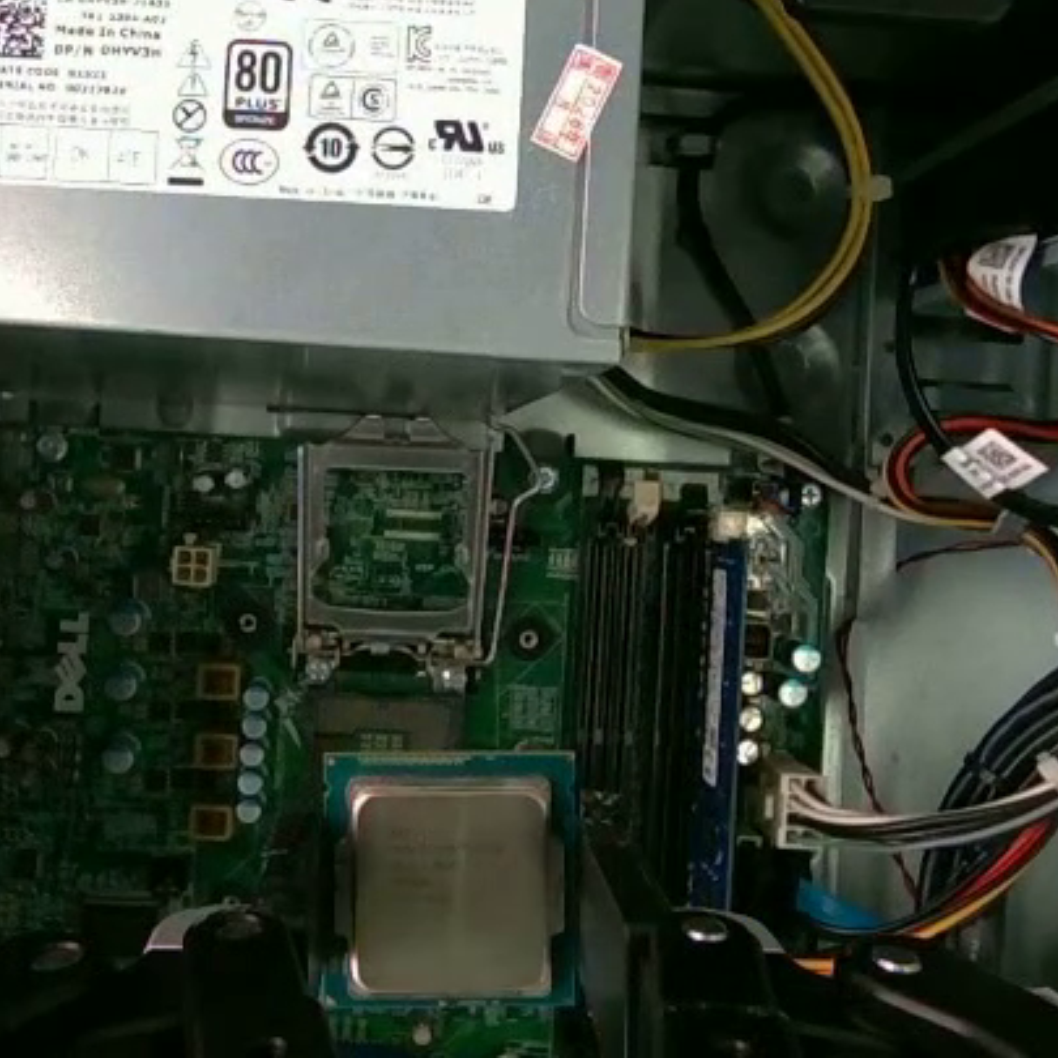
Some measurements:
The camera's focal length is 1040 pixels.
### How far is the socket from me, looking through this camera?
Looks like 11.0 inches.

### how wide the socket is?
About 2.0 inches across.

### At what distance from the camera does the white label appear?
It's 5.4 inches away.

